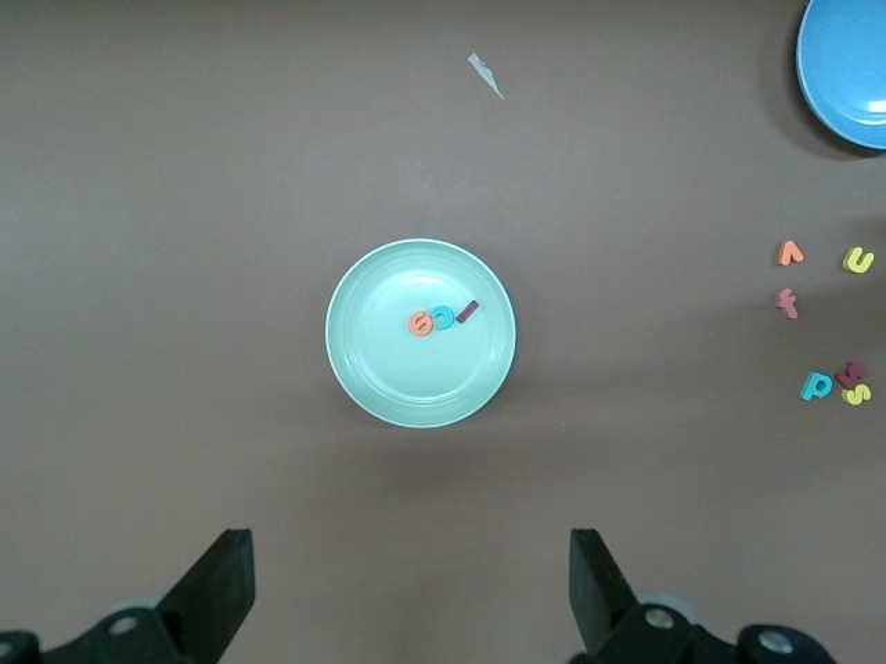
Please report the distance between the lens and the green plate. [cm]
57.8 centimetres
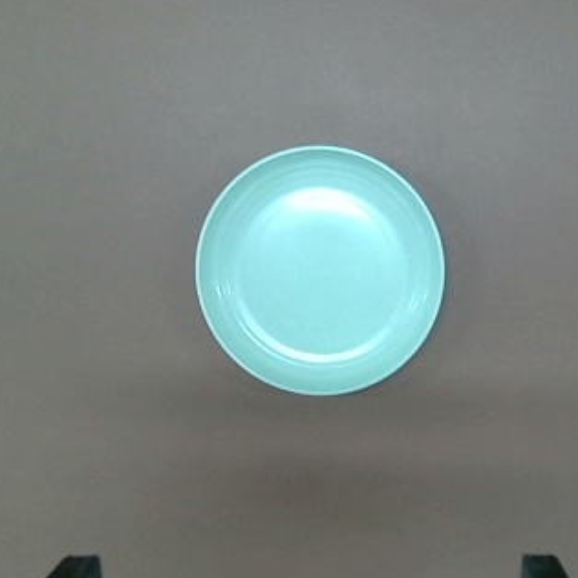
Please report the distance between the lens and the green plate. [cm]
57.7 centimetres
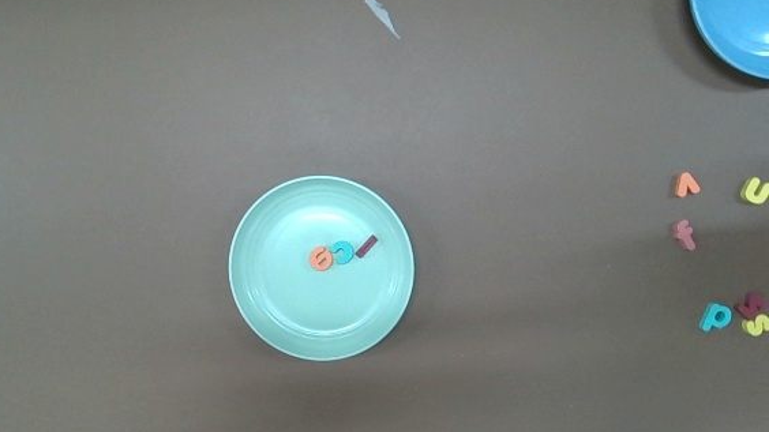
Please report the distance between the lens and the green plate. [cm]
58.3 centimetres
